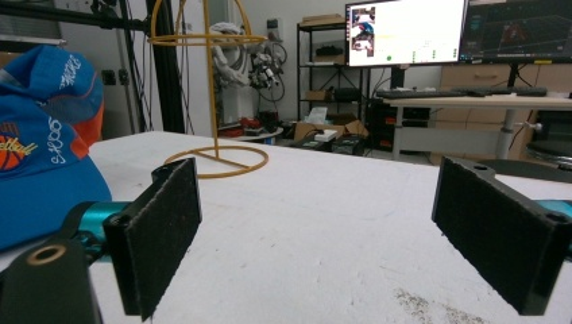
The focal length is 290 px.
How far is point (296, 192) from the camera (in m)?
0.342
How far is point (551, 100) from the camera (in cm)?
123.5
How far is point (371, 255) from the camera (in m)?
0.222
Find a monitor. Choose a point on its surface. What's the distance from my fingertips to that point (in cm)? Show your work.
Where the fingertips would meet: at (308, 178), depth ≈ 11.2 cm
Monitor: at (405, 31), depth ≈ 158.6 cm
Ahead = object depth − fingertip depth = 158.6 − 11.2 = 147.4 cm
Right of the fingertips ≈ 64.2 cm
Down from the fingertips ≈ -71.3 cm
Total distance = √(ahead² + right² + down²) = √(147.4² + 64.2² + (-71.3)²) = 175.9 cm
